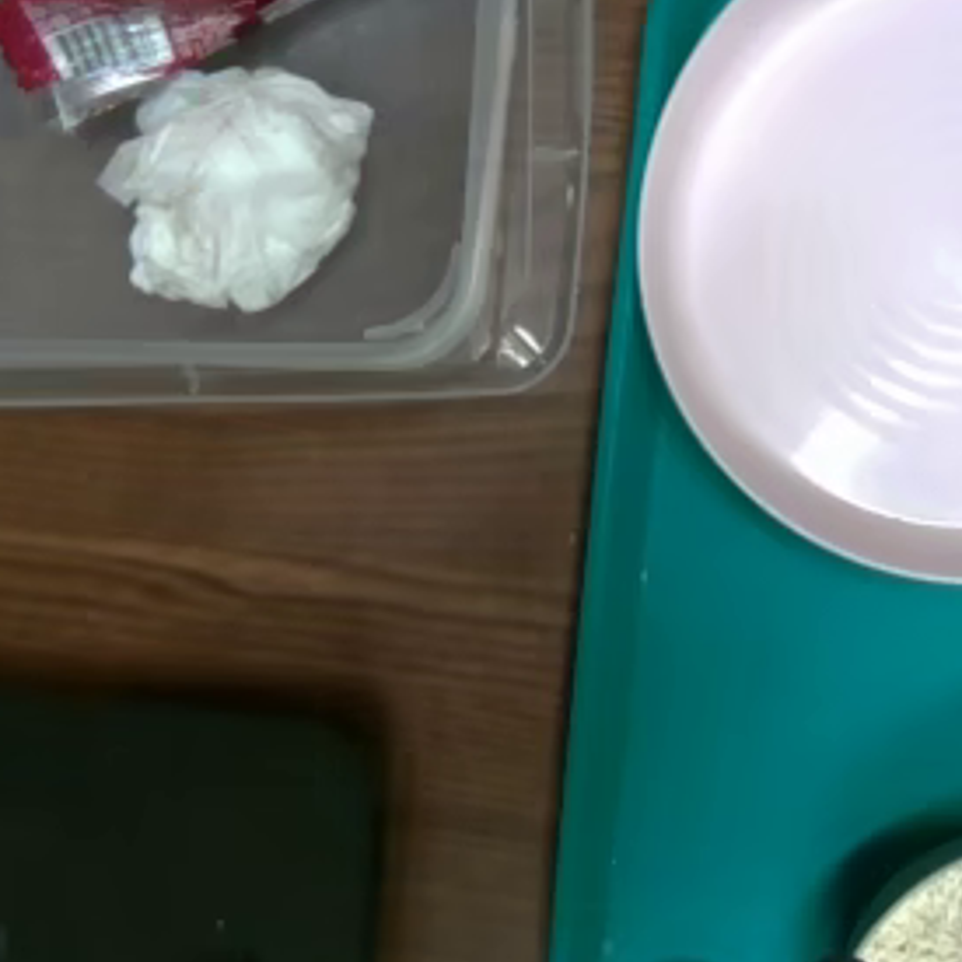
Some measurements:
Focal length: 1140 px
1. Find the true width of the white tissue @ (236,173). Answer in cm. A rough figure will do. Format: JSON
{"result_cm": 7}
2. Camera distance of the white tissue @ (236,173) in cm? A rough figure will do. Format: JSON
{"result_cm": 30}
